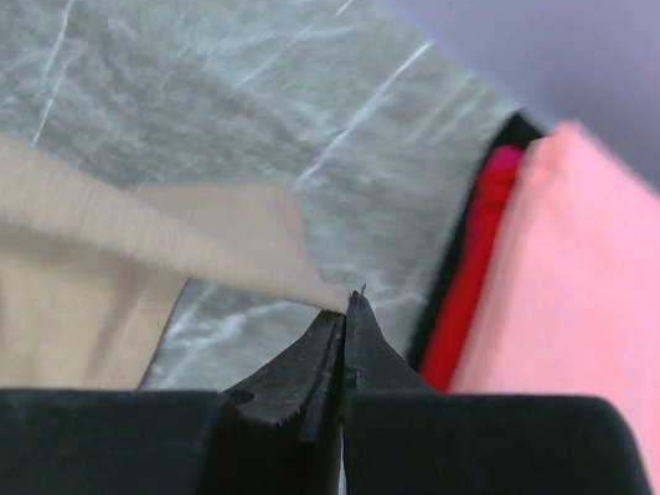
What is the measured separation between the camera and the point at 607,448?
0.099 ft

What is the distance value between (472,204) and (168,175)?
0.751 ft

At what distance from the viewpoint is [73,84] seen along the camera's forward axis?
31.4 cm

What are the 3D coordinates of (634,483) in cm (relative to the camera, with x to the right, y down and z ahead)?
(1.9, 1.5, 2.9)

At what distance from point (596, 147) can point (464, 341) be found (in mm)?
163

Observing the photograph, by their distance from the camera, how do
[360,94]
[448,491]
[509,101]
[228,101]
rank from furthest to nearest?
[509,101] → [360,94] → [228,101] → [448,491]

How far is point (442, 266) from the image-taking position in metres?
0.391

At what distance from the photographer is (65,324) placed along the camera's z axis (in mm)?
294

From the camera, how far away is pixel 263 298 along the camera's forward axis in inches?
13.62

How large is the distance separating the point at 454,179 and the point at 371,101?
94 mm

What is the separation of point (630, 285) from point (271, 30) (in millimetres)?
319

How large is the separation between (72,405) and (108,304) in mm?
299

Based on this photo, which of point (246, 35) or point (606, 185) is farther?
point (246, 35)

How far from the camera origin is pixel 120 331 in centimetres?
31.3

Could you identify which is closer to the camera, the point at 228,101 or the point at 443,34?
the point at 228,101

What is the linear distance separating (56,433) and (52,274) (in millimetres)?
299

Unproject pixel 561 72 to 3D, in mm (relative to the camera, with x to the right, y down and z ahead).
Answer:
(184, -139, 372)

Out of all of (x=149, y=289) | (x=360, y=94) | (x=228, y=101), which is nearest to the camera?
(x=149, y=289)

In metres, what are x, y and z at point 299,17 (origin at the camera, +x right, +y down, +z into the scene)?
(-0.022, -0.171, 0.363)

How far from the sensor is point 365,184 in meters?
0.374

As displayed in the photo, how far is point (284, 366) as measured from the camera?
0.092m

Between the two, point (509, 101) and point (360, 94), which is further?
point (509, 101)

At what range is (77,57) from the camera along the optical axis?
0.316m
